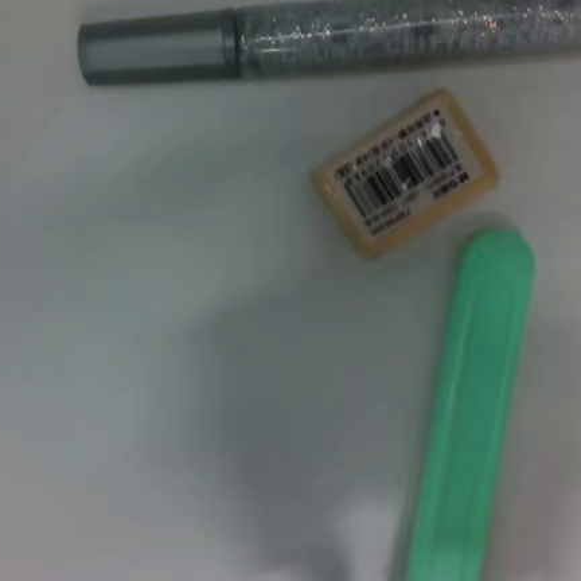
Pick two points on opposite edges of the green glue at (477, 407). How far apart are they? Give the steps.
Physical size ≈ 1.5 cm
Endpoints: (435, 400), (509, 413)
Size in the image = √((509 - 435)² + (413 - 400)²) = 75 px
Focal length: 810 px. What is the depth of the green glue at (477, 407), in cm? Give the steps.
Depth = focal length · physical size / size in the image = 810 · 1.5 / 75 = 16.2 cm
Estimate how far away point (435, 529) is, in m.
0.176
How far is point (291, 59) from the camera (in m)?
0.162
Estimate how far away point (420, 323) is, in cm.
17.7
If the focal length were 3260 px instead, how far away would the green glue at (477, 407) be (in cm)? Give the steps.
Depth = focal length · physical size / size in the image = 3260 · 1.5 / 75 = 65.2 cm
